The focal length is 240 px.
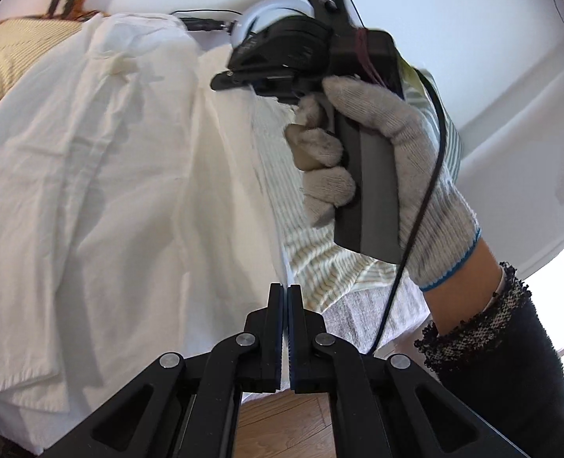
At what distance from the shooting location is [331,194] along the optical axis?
0.129m

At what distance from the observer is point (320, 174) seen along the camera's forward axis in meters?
0.129

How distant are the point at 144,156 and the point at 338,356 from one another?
0.686ft

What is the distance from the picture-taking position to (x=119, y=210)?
0.481 ft

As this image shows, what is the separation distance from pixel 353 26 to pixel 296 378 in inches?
6.37

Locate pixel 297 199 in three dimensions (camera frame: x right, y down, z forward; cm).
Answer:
(2.0, -3.9, 31.6)

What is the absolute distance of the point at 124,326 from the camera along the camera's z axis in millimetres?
106

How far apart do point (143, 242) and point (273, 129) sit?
30.6 cm

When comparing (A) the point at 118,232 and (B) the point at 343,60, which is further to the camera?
(A) the point at 118,232

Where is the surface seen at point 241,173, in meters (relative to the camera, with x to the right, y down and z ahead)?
(-0.030, -0.041, 0.174)

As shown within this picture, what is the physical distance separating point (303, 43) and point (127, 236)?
163mm

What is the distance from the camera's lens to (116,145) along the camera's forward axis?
0.553 ft

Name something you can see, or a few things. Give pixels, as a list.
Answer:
- yellow-and-green striped sheet [2,72]
- grey knitted glove [417,158]

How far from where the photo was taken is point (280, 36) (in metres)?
0.111

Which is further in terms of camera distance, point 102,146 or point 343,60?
point 102,146

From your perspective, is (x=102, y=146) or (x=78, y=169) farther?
(x=102, y=146)

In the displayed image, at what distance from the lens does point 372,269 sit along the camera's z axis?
350 millimetres

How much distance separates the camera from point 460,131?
0.932 m
